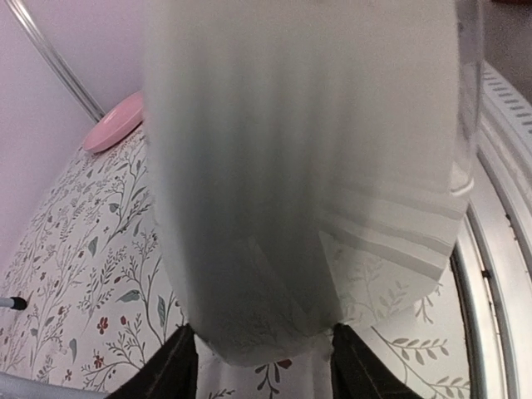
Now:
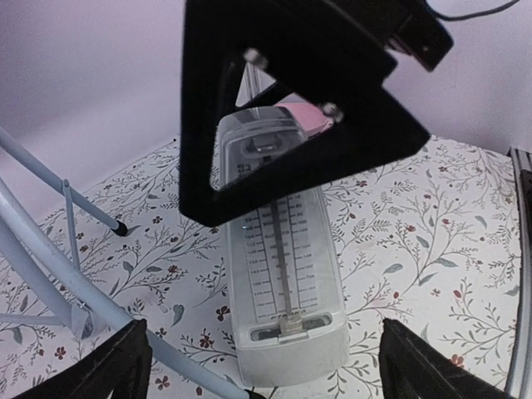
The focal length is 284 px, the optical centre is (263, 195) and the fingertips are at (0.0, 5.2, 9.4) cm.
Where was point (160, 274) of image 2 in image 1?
[54, 321]
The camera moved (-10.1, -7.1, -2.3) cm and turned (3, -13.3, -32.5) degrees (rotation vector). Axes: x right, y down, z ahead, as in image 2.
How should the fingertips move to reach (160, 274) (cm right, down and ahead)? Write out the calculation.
Same point in image 1: (54, 321)
Lens distortion: too large to triangulate
Depth by eye ≈ 31.5 cm
Right of the camera ≈ -12.3 cm
Down from the camera ≈ 9.4 cm
Offset = (right, down, depth) - fingertips = (-12.3, 9.4, 31.5) - (0.0, 5.2, 9.4) = (-12.3, 4.2, 22.1) cm
Between the fingers? no
